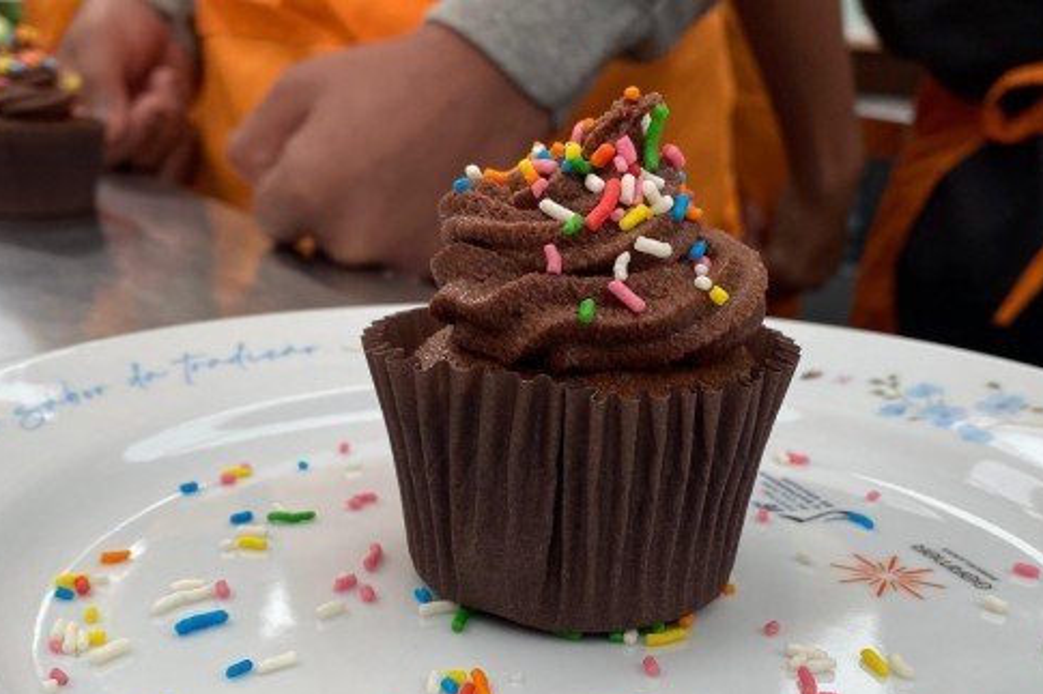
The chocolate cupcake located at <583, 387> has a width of 61 millimeters.
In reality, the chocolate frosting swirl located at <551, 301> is 49 millimeters wide.
